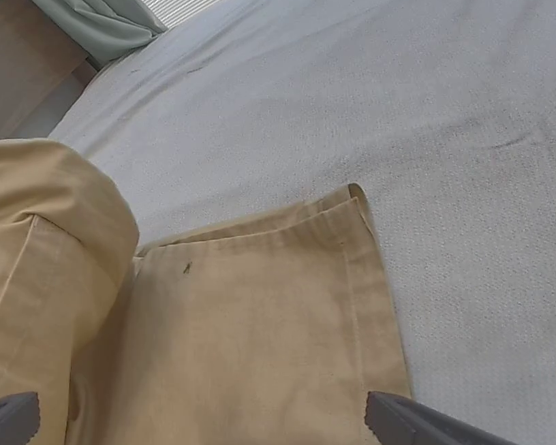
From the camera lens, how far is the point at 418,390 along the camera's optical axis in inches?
5.80

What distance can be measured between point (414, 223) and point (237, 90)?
0.320 meters

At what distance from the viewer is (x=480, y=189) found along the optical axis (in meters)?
0.195

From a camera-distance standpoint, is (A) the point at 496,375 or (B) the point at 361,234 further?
(B) the point at 361,234

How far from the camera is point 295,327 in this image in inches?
7.71

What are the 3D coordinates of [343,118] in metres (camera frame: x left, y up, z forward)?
(-0.057, 0.086, 0.295)

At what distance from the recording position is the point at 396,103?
27.7 cm

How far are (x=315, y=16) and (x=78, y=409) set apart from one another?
22.43 inches

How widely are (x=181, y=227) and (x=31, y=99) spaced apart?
106.4 cm

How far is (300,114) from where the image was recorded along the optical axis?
331 millimetres

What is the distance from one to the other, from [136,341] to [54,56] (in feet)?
4.213

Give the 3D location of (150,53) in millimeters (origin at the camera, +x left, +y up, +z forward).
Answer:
(365, 511, 947)

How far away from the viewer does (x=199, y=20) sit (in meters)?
0.939

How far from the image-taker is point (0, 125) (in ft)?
2.785

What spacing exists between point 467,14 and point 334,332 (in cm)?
33.7

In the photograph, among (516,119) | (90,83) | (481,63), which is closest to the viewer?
(516,119)

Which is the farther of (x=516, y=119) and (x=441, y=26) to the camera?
(x=441, y=26)

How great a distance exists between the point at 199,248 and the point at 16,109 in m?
1.072

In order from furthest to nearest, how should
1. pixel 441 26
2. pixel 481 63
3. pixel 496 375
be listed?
pixel 441 26 → pixel 481 63 → pixel 496 375

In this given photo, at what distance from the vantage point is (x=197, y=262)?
26.2 cm

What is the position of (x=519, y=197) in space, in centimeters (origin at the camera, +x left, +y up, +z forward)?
(-13.3, 1.3, 18.0)

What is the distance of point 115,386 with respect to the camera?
8.65 inches

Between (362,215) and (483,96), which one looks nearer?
(362,215)
